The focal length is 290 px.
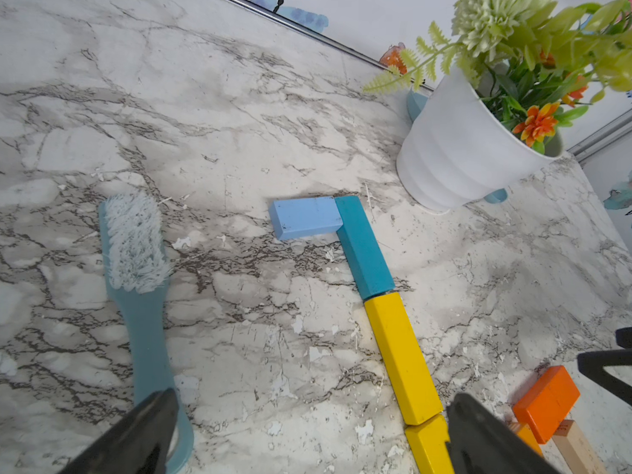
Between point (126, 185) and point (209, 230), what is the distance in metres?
0.066

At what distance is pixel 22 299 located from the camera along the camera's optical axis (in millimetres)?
156

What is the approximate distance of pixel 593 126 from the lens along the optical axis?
0.629 meters

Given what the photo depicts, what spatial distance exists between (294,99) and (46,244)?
10.17 inches

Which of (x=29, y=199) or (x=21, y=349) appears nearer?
(x=21, y=349)

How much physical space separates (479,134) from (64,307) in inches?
12.64

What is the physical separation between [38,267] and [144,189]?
7.8cm

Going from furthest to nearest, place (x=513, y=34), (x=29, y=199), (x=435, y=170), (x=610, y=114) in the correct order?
(x=610, y=114), (x=435, y=170), (x=513, y=34), (x=29, y=199)

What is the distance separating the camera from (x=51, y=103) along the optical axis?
0.208 metres

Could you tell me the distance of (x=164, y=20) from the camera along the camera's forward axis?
0.963 feet

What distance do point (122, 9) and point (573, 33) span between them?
0.376m

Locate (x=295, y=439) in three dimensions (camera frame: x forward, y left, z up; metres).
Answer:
(0.185, 0.013, -0.124)

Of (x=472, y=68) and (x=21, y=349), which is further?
(x=472, y=68)

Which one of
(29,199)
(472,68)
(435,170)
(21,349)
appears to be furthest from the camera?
(435,170)

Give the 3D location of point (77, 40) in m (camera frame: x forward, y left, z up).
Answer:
(0.240, 0.204, 0.156)

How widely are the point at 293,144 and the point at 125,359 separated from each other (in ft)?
0.730

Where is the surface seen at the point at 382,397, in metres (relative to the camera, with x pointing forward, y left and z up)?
(0.222, -0.051, -0.116)

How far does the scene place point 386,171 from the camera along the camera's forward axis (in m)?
0.342

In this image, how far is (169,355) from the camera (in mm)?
175

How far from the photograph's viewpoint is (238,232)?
0.229 meters

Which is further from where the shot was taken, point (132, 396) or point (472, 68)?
point (472, 68)

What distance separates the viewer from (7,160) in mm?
181

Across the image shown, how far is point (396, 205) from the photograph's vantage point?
324 millimetres
